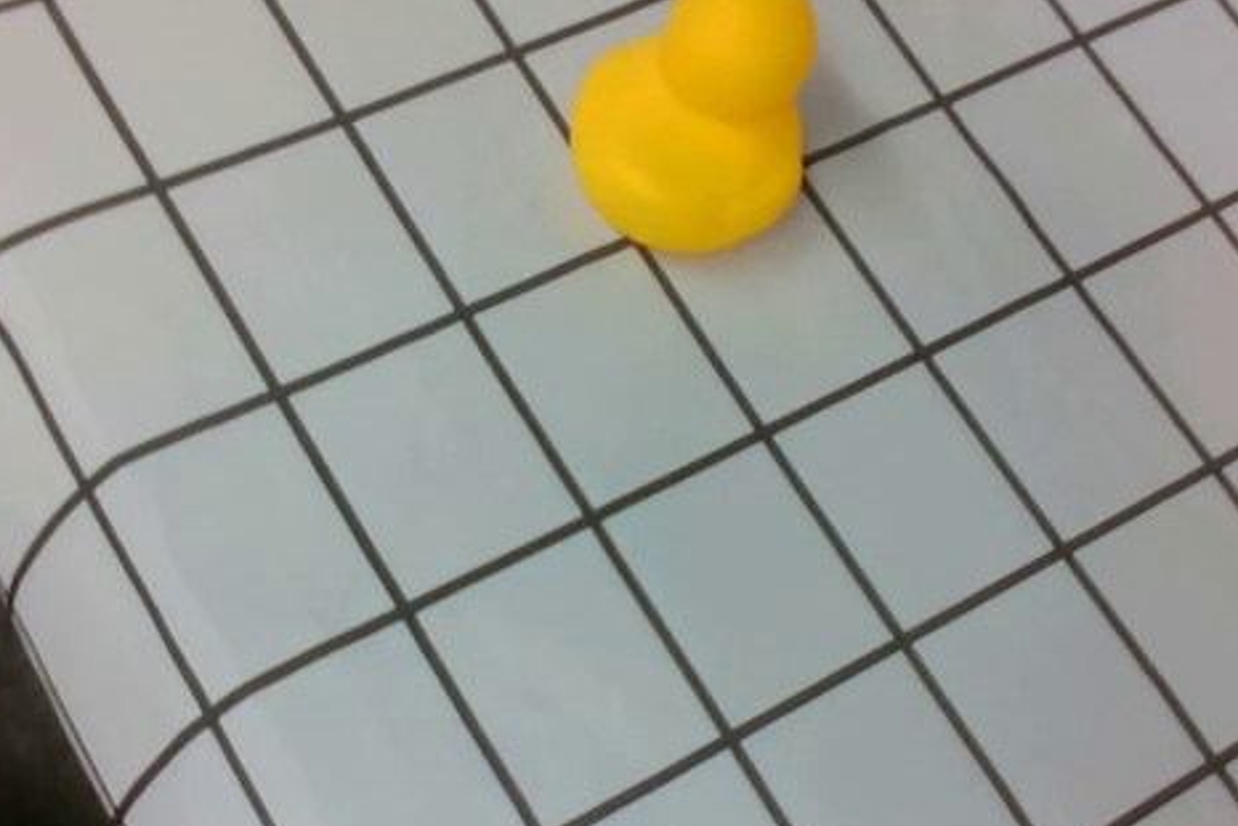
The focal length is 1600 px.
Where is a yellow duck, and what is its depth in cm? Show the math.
Pixel: (694, 112)
Endpoints: (576, 93), (798, 115)
Size in pixels = sqrt((798 - 576)**2 + (115 - 93)**2) = 223 px
Real size ~ 4.4 cm
Depth = focal length * real size / size in pixels = 1600 * 4.4 / 223 = 31.6 cm
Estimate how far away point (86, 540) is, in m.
0.289
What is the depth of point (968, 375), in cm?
31.4
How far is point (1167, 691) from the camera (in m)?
0.294
